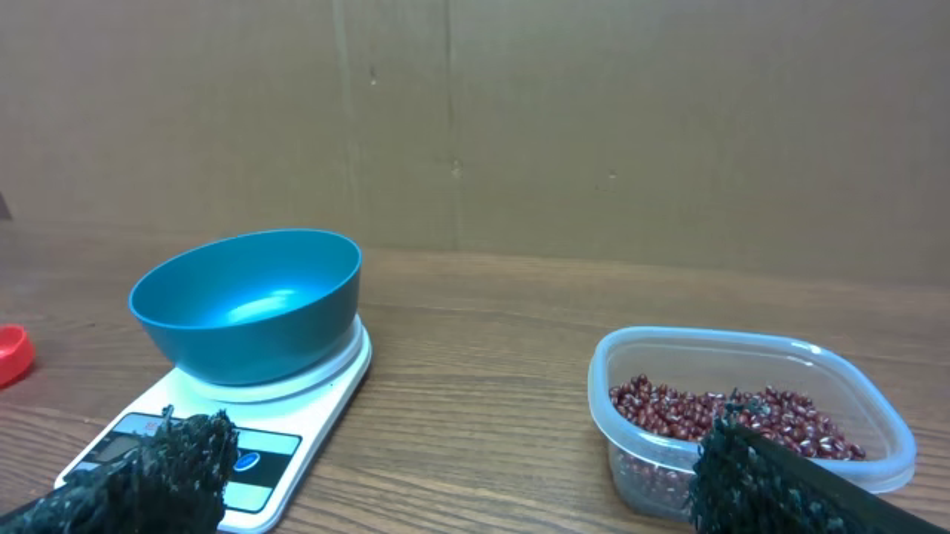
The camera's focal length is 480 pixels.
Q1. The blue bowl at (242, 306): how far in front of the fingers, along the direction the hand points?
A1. 0.306 m.

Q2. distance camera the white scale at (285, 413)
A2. 0.341 m.

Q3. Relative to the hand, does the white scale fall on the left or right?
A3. Left.

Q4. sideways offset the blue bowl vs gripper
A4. Left 0.209 m.

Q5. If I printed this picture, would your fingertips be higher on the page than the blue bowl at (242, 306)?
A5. No.

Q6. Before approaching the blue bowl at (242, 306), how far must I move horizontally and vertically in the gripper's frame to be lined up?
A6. Left 0.209 m, down 0.143 m.

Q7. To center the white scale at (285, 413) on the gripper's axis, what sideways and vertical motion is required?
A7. Left 0.133 m, down 0.166 m.

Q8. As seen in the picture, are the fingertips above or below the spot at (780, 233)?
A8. Below.

